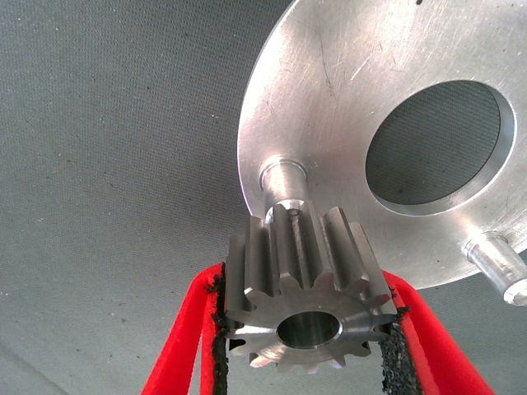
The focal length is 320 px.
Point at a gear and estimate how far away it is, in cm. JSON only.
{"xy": [308, 296], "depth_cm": 7.1}
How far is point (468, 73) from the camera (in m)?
0.10
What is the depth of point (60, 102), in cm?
10.1
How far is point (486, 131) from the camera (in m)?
0.11
